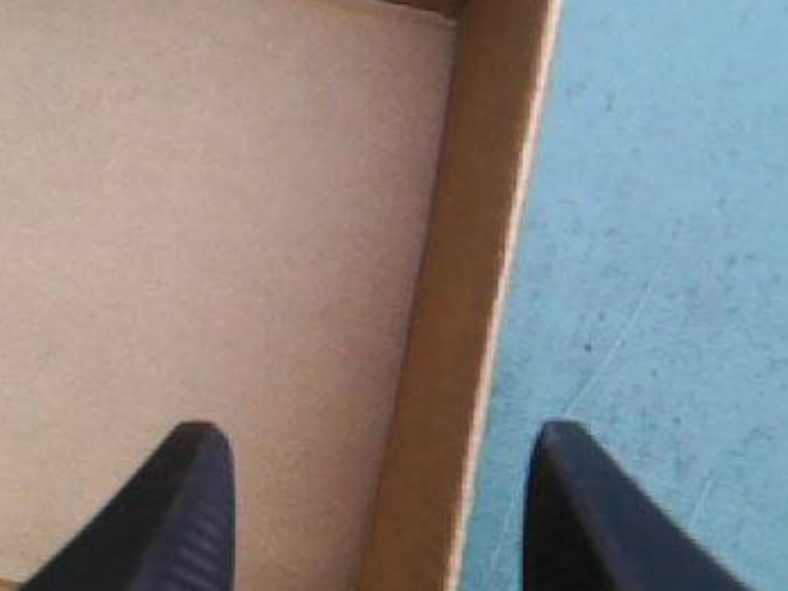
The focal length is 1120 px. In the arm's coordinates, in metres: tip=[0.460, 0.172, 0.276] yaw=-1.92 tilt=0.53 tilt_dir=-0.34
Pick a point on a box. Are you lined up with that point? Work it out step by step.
Box: pixel (96, 62)
Going straight down, the gripper lands at: (366, 442)
Offset right in the image ≈ -0.075 m
Offset up in the image ≈ 0.100 m
Image right, in the arm's axes = (cos(yaw), sin(yaw)) = (cos(-1.92), sin(-1.92)) = (-0.342, -0.940)
Image up, in the arm's axes = (-sin(yaw), cos(yaw)) = (0.940, -0.342)
Move = offset right * image right + offset up * image up = -0.075 * (-0.342, -0.940) + 0.100 * (0.940, -0.342) = (0.120, 0.036) m
New position = tip + move = (0.460, 0.172) + (0.120, 0.036) = (0.580, 0.208) m
Distance to move = sqrt(0.120^2 + 0.036^2) = 0.125 m
Lined up (within 0.02 m)? 0.125 >= 0.02, so no
